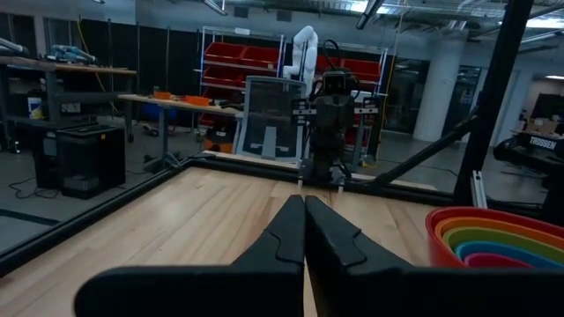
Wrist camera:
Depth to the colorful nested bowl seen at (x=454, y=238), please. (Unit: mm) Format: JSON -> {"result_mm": 400}
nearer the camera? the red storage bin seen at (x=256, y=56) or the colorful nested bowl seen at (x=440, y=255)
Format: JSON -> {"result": "colorful nested bowl"}
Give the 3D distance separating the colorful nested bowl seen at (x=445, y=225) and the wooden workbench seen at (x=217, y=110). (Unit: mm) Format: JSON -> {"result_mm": 2688}
